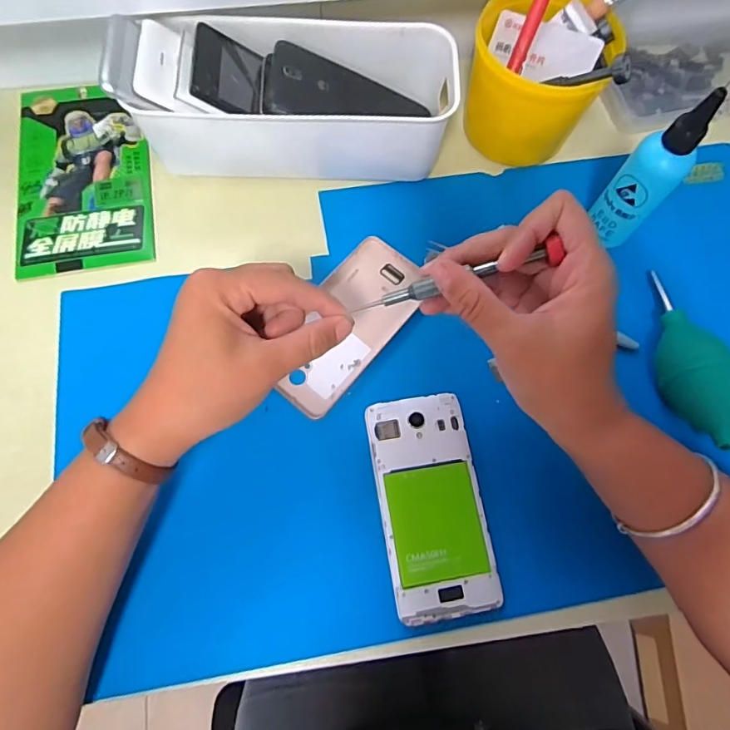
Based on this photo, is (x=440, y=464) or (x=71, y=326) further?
(x=71, y=326)

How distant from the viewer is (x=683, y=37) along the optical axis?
0.498 m

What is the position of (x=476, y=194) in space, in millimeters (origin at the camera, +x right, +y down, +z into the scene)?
(98, -149, 429)

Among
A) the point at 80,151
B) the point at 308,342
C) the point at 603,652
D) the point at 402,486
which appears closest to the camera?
the point at 308,342

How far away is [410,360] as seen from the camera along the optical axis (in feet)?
1.210

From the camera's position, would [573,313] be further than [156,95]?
No

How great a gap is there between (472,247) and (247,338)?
0.138m

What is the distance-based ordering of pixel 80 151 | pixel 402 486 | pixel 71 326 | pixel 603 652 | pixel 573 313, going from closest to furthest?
1. pixel 573 313
2. pixel 402 486
3. pixel 71 326
4. pixel 80 151
5. pixel 603 652

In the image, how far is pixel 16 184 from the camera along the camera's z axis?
0.413m

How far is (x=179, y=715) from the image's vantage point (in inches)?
36.62

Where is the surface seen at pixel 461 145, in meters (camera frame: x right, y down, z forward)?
(0.087, -0.200, 0.446)

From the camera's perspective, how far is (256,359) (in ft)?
0.876

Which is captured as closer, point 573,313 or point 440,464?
point 573,313

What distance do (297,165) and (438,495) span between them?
0.296 metres

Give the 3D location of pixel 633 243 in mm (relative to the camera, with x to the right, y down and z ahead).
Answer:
(223, -101, 406)

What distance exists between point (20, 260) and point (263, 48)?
0.839 feet

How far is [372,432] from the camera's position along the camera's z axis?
350 mm

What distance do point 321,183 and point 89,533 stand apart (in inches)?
12.45

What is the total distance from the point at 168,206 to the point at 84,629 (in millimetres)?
316

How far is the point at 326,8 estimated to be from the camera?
16.68 inches

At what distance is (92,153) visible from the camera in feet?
1.389

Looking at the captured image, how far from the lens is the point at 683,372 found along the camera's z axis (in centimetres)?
35.4

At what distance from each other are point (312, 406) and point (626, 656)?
97.3cm
